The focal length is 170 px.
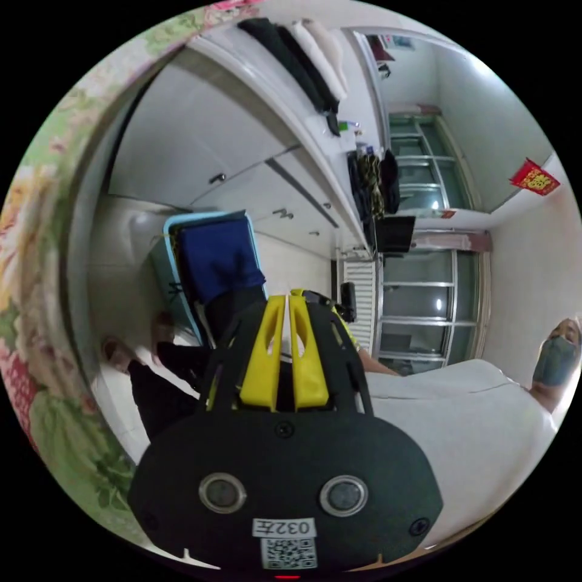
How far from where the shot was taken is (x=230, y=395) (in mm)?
60

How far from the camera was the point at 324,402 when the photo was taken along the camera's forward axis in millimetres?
61

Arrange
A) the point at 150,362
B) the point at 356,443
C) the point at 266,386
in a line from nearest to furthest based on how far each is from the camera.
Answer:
the point at 356,443
the point at 266,386
the point at 150,362

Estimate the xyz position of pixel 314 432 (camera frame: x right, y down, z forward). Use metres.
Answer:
(0.007, 0.045, 0.045)

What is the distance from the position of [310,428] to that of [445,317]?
129.05 inches

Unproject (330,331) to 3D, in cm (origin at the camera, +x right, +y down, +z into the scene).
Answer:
(2.0, 1.9, 9.1)

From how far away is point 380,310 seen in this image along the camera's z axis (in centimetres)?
260.8

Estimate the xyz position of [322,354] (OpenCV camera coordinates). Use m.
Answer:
(0.014, 0.028, 0.079)

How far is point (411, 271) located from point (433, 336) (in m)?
1.163

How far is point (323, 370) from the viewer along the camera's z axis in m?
0.073

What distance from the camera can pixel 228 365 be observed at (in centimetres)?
7.2

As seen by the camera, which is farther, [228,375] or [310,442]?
[228,375]

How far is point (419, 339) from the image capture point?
7.804 ft

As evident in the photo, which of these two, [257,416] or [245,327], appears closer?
[257,416]

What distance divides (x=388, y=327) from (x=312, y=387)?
308.8 cm

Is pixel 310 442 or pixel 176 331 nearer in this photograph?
pixel 310 442

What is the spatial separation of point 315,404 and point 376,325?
9.446ft

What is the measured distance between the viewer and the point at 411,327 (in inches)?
95.81

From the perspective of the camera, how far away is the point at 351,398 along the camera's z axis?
0.199 ft

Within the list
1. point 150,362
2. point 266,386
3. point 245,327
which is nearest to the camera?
point 266,386

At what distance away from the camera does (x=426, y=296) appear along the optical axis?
2277mm

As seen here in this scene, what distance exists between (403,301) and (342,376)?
3.002 m

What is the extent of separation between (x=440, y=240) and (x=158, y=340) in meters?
3.328
